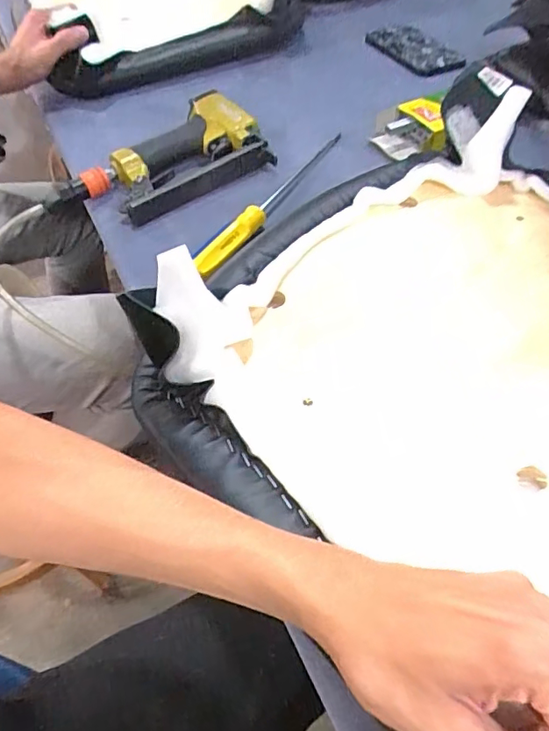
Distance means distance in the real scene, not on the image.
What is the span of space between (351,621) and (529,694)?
2.83 inches

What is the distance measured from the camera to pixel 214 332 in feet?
1.179

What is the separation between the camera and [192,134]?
0.614m

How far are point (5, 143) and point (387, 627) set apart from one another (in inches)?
90.28

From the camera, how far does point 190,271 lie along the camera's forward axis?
32.4 cm

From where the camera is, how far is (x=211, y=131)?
62.4 cm

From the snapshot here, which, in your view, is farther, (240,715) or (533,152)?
(533,152)

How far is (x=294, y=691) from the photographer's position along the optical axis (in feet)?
1.307

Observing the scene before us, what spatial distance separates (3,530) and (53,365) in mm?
336

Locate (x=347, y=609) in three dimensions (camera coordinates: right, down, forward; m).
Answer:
(0.033, 0.109, 0.235)

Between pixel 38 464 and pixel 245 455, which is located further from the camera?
pixel 245 455

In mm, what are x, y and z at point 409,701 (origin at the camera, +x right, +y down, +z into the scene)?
(56, 139, 218)

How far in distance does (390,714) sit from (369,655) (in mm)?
24

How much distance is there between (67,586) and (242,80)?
1.012 metres

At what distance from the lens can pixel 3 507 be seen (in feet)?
0.806

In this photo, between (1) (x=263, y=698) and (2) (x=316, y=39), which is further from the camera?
(2) (x=316, y=39)

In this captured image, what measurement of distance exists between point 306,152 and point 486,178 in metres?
0.256

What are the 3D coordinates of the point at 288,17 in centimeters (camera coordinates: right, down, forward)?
(2.2, -54.1, 81.9)

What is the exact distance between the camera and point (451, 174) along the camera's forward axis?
50.5 centimetres

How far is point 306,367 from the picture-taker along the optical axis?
0.409 m

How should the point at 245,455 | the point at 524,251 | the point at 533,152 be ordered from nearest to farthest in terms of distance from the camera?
the point at 245,455 → the point at 524,251 → the point at 533,152

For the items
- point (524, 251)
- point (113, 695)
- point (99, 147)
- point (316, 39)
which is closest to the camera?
point (113, 695)

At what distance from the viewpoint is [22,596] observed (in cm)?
109.0
